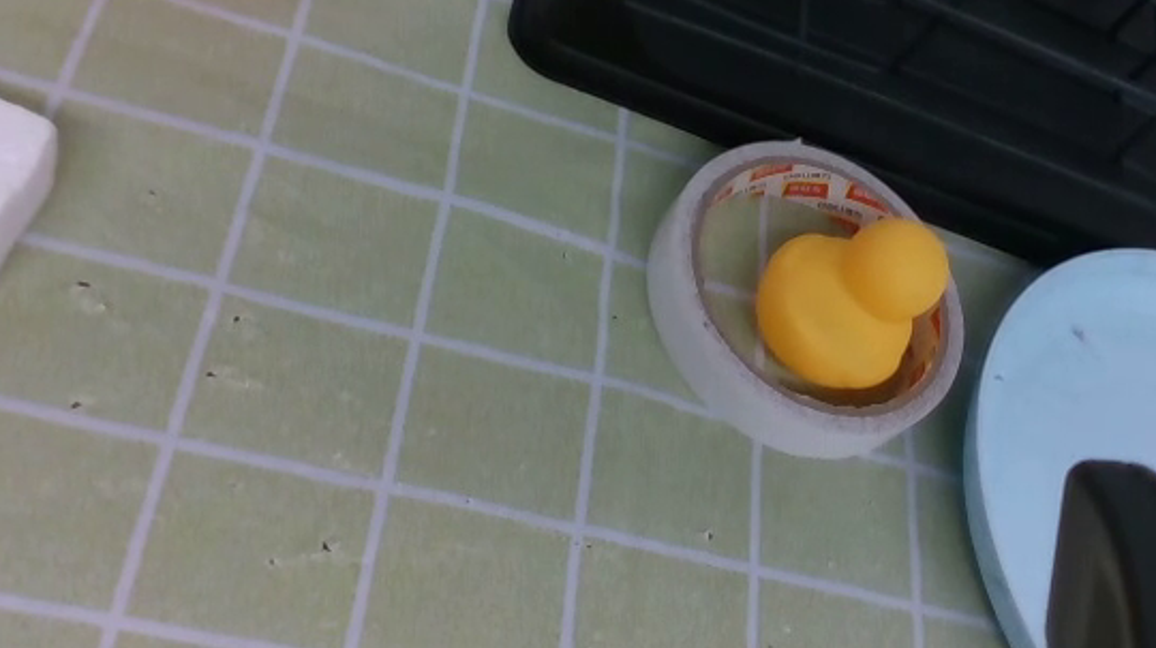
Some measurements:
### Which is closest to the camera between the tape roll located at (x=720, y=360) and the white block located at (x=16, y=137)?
white block

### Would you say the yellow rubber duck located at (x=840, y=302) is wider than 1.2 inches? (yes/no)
yes

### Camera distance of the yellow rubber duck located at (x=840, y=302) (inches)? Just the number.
13.9

